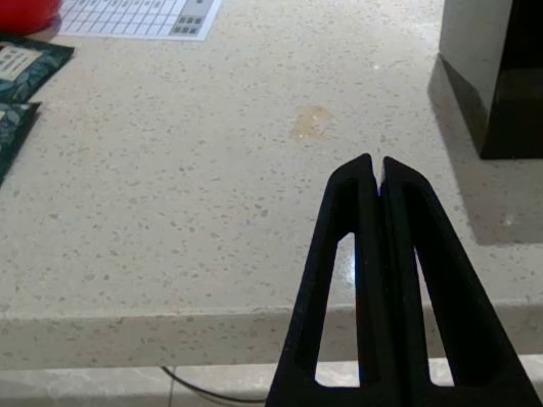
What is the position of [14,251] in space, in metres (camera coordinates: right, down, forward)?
(-0.125, 0.023, 0.336)

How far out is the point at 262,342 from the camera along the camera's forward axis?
30.7 cm

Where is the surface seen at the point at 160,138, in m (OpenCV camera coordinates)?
(-0.065, -0.040, 0.402)

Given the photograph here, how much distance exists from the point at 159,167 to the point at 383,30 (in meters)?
0.225

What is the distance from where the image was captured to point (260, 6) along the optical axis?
544mm

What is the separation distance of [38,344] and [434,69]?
12.13 inches

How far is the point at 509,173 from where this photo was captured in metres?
0.367

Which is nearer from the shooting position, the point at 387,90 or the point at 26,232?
the point at 26,232

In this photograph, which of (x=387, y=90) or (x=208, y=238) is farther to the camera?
(x=387, y=90)

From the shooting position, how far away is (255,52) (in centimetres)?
48.4

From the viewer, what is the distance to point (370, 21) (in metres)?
0.518

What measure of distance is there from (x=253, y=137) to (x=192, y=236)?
0.295 feet

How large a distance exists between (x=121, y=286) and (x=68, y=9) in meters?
0.318

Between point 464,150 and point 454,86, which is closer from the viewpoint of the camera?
point 464,150

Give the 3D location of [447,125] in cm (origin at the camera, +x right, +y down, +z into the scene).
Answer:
(10.9, -4.9, 40.4)

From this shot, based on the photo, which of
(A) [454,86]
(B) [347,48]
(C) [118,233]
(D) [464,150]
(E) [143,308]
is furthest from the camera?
(B) [347,48]

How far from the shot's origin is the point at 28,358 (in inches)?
12.56

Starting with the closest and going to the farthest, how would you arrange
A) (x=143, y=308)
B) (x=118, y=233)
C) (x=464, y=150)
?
(x=143, y=308) → (x=118, y=233) → (x=464, y=150)

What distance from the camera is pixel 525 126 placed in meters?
0.358

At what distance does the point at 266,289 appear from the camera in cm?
30.7

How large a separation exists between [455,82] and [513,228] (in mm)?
133

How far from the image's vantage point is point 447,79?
0.445 meters

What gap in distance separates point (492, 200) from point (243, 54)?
218 millimetres
